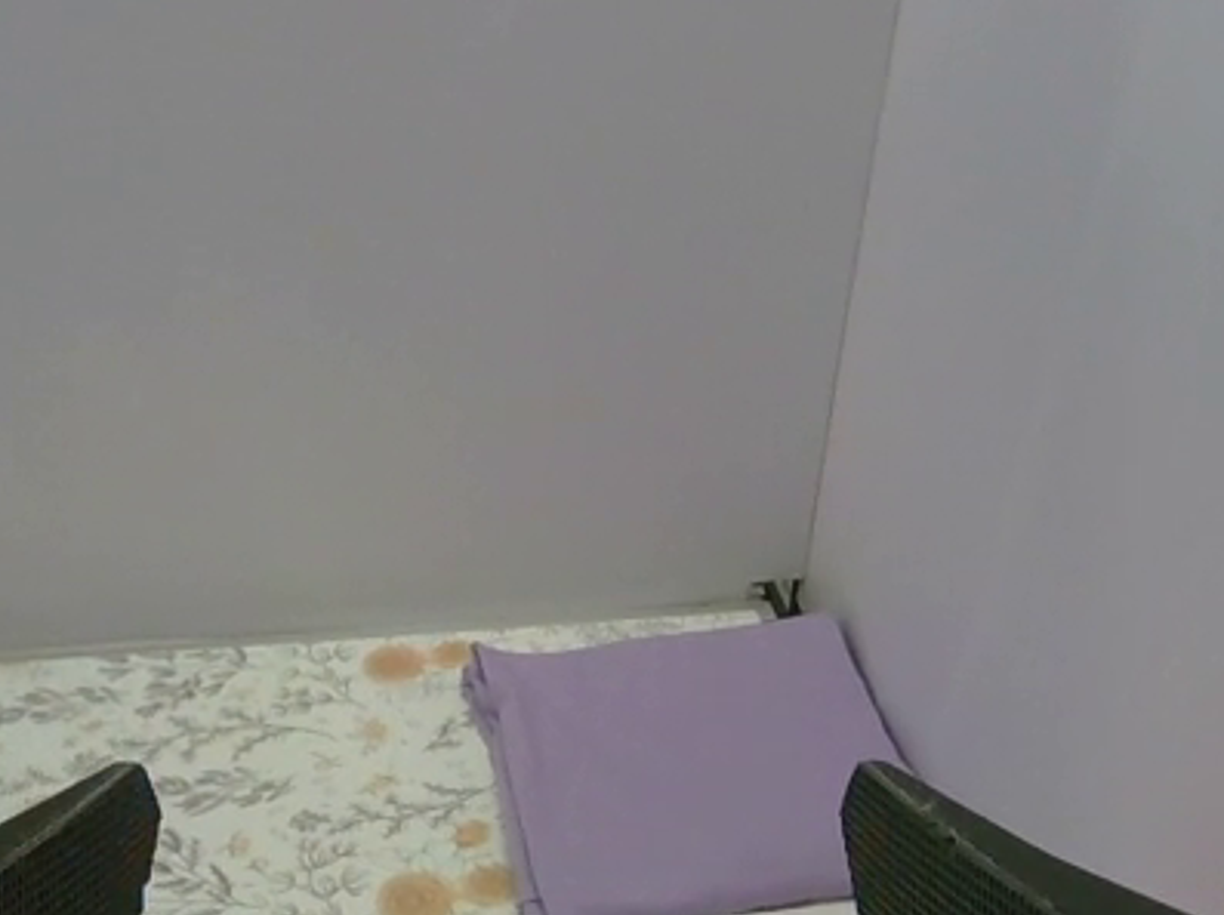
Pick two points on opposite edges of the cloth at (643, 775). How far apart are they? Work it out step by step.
Actual size ≈ 23.1 cm
Endpoints: (499, 799), (886, 735)
Apparent size = sqrt((886 - 499)^2 + (799 - 735)^2) = 392 px
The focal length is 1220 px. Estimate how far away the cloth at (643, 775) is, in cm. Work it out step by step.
Distance = focal length * actual size / apparent size = 1220 * 23.1 / 392 = 71.9 cm
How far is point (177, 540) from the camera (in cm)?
79.7
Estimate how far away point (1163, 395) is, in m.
0.447
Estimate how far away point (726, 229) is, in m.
0.713
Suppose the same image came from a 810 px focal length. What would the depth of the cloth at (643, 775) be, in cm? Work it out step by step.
Distance = focal length * actual size / apparent size = 810 * 23.1 / 392 = 47.7 cm
